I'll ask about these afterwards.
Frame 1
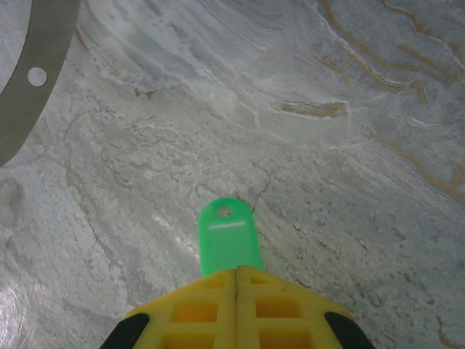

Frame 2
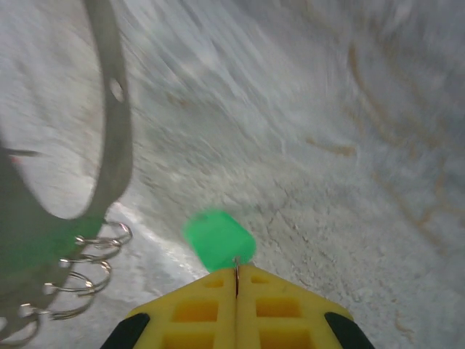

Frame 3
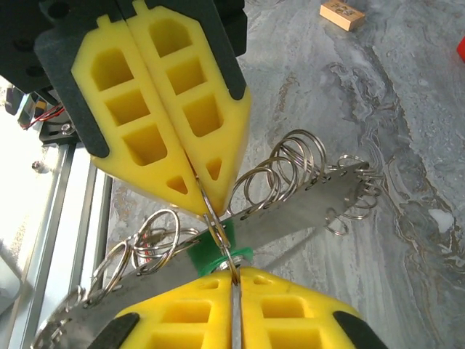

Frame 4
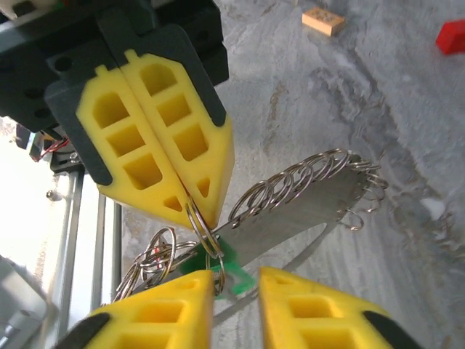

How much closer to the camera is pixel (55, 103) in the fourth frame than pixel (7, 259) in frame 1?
7 cm
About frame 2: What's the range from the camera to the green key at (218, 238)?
Approximately 13 cm
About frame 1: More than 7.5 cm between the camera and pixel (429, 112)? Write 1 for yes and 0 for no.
1
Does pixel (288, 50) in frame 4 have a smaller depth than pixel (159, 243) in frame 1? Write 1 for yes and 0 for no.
0
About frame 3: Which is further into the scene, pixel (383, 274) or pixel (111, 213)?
Pixel (111, 213)
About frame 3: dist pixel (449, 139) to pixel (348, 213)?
Approximately 14 cm
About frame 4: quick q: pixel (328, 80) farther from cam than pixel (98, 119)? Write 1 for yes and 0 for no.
1
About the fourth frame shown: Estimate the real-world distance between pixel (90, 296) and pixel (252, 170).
Approximately 19 cm
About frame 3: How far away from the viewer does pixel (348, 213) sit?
Approximately 25 cm
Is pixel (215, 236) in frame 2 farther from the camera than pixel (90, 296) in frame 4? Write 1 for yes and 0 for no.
0
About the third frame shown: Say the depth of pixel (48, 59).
Approximately 8 cm
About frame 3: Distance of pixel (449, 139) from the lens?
Approximately 29 cm
